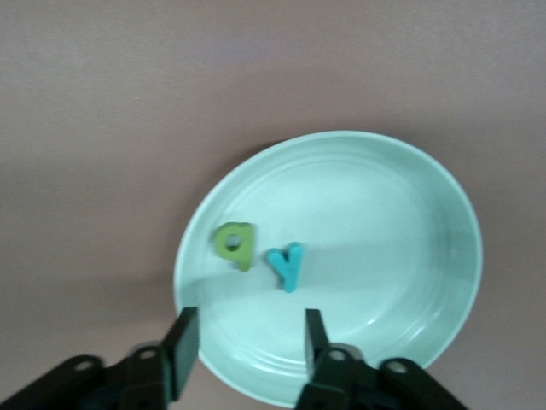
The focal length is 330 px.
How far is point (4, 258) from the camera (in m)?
0.214
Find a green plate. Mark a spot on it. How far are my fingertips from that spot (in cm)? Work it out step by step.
Where the fingertips would meet: at (253, 326), depth ≈ 16.4 cm
Green plate: at (384, 224), depth ≈ 22.5 cm
Forward = object depth - fingertip depth = 22.5 - 16.4 = 6.1 cm
Right of the fingertips ≈ 8.5 cm
Down from the fingertips ≈ -4.8 cm
Total distance = √(forward² + right² + down²) = √(6.1² + 8.5² + (-4.8)²) = 11.5 cm
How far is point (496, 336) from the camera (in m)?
0.268
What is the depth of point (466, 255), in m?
0.217
